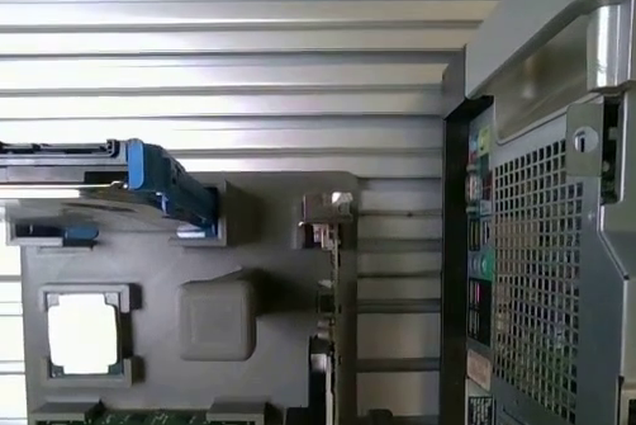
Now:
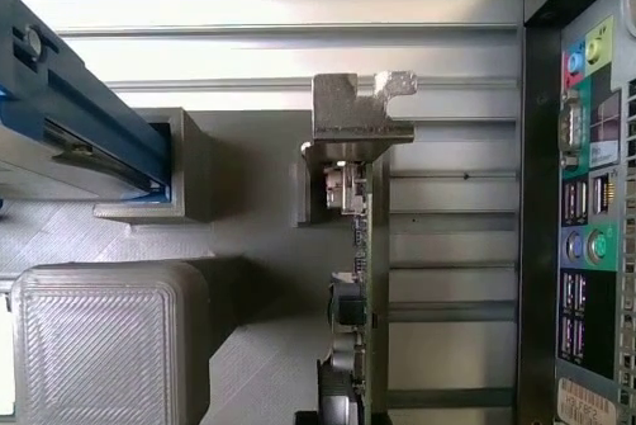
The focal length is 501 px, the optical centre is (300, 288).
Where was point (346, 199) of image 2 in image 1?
[323, 241]
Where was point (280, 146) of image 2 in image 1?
[283, 195]
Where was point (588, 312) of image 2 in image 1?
[480, 307]
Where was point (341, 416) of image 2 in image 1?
[321, 365]
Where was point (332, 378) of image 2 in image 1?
[317, 345]
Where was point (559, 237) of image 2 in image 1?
[468, 257]
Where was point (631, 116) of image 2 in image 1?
[497, 188]
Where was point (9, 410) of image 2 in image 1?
[105, 370]
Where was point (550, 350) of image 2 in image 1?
[463, 331]
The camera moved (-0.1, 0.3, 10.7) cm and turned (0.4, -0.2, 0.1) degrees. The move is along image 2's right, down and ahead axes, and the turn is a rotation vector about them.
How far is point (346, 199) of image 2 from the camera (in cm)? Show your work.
Match in image 1: (323, 241)
Lens distortion: small
Without the rotation = (323, 241) rotated by (-0.4, 0.2, -0.1) degrees = (325, 244)
Shift in y = 244 − 199 = 45 px
Pixels from centre = 244 − 288 = -44 px
Depth = (focal length × move down − pixels from centre × move ahead) ÷ shift = (501 × 0.3 − (-44) × 10.7) ÷ 45 = (150.3 − (-470.8)) ÷ 45 = 621.1 ÷ 45 = 13.8 cm
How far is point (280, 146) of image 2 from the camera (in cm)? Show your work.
Match in image 1: (283, 195)
Lens distortion: small
Without the rotation = (283, 195) rotated by (-0.4, 0.2, -0.1) degrees = (285, 199)
Shift in y = 199 − 146 = 53 px
Pixels from centre = 199 − 288 = -89 px
Depth = (focal length × move down − pixels from centre × move ahead) ÷ shift = (501 × 0.3 − (-89) × 10.7) ÷ 53 = (150.3 − (-952.3)) ÷ 53 = 1102.6 ÷ 53 = 20.8 cm
